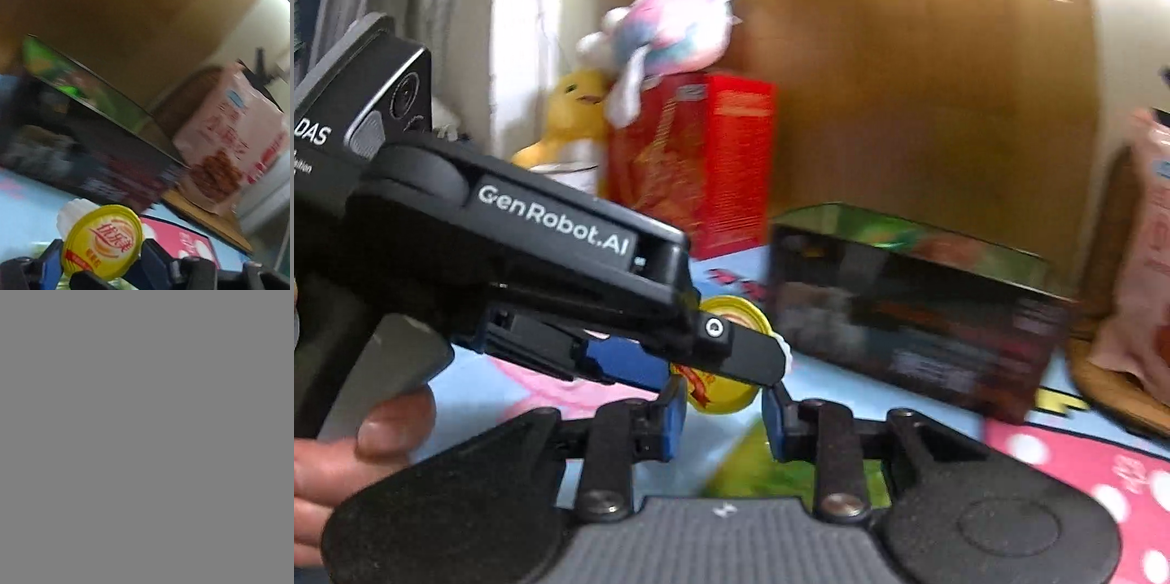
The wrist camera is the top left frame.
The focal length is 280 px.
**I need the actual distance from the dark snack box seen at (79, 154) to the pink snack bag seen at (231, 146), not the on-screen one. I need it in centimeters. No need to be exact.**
31

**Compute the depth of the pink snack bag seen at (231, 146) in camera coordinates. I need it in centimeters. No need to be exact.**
47

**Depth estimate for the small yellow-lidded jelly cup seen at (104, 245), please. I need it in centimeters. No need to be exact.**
13

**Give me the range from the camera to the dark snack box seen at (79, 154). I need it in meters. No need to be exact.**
0.24

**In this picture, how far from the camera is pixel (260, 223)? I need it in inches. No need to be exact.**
28

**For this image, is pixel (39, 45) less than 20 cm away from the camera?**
No.

